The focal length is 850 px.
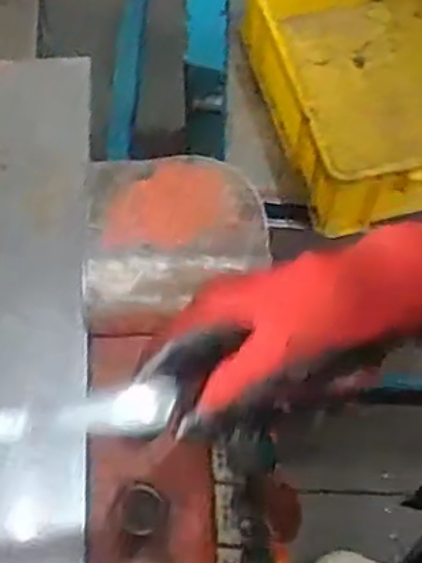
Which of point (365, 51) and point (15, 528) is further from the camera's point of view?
point (365, 51)

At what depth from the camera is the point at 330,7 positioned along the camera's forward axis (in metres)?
1.055

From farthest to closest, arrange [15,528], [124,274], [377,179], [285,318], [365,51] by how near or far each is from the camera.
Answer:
1. [365,51]
2. [377,179]
3. [124,274]
4. [15,528]
5. [285,318]

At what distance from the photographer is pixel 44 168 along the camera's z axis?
0.649 meters

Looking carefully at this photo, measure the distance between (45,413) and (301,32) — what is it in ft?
2.549

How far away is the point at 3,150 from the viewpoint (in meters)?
0.659

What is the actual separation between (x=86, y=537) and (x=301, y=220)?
1.680 feet

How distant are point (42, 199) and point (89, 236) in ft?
0.228

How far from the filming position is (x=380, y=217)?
0.898 m

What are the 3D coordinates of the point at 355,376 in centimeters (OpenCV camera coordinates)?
(6.6, 4.3, 39.3)

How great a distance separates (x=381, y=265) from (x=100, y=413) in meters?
0.142

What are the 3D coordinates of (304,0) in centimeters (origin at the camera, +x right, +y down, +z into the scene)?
(11.5, -34.6, 103.5)

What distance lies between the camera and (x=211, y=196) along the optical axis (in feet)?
1.979

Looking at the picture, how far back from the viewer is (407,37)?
3.476ft

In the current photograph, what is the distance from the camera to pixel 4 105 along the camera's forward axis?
679 mm

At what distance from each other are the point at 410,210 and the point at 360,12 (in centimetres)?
30.4

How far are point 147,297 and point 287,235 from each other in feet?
1.252

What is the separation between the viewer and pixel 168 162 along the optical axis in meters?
0.610

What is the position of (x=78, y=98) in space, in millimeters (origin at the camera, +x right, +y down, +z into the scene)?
(-107, -147, 677)

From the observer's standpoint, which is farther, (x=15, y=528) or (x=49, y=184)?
(x=49, y=184)

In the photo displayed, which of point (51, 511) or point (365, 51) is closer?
point (51, 511)

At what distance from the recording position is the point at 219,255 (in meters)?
0.593

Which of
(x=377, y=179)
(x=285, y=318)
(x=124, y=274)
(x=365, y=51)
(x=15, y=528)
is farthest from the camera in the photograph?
(x=365, y=51)
